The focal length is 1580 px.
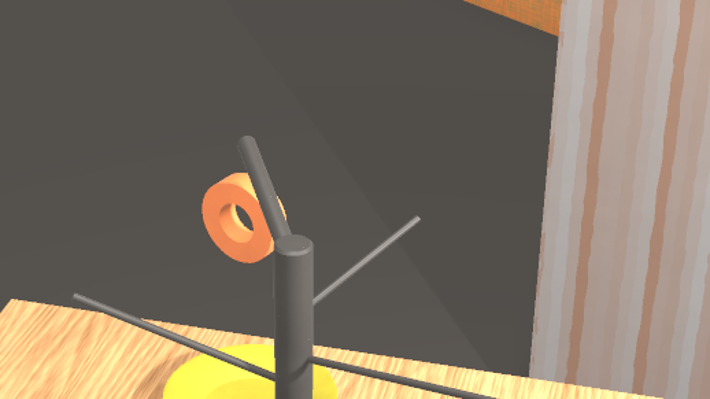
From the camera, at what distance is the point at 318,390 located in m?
1.465

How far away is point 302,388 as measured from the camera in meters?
1.114

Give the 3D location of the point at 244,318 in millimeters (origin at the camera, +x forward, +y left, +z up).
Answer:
(2931, 205, -222)

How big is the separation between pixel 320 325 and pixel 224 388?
1437 millimetres

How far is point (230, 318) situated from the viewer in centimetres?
293.0

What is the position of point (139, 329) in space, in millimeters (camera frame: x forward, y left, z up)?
(1571, 215, -130)

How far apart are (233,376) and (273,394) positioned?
0.151ft

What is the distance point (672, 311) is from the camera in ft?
8.218

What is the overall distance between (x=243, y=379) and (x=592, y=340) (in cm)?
118.2

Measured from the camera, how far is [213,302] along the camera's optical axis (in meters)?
2.978

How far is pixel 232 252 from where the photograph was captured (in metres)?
1.180

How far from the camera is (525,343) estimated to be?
2.875 metres

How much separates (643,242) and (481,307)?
0.577 m

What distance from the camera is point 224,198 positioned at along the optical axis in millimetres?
1161
